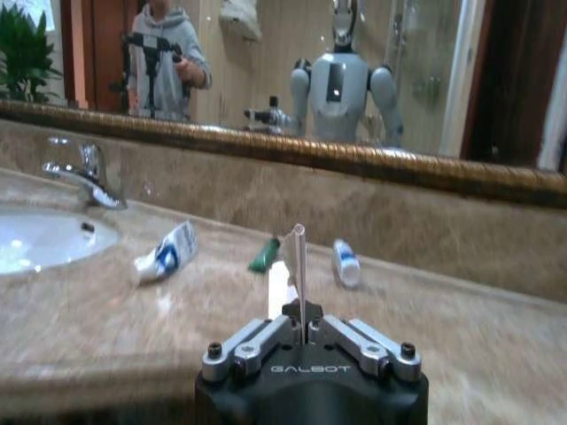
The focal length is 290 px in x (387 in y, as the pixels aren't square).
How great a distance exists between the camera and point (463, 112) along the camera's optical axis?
1734 millimetres

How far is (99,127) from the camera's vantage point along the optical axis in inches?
31.72

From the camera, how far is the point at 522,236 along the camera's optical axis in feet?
1.731

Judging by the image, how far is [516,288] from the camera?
0.541 meters

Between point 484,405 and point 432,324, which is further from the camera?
point 432,324

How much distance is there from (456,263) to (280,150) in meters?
0.403

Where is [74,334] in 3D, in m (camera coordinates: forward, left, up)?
(0.321, 0.238, -0.097)

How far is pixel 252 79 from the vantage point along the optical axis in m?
3.131

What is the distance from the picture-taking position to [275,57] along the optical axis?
10.079 ft

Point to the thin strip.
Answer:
(299,266)

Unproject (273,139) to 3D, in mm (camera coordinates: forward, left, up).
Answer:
(646, 29, 135)

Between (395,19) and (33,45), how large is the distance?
2684 millimetres

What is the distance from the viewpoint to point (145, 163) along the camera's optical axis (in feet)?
2.545

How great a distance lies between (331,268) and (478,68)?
139.5 centimetres

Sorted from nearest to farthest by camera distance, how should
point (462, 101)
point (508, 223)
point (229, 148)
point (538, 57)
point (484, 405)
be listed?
1. point (484, 405)
2. point (508, 223)
3. point (229, 148)
4. point (538, 57)
5. point (462, 101)

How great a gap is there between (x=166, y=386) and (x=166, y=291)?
0.452 ft

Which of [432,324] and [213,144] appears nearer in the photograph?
[432,324]

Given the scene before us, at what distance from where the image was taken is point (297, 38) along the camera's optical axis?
2993 millimetres
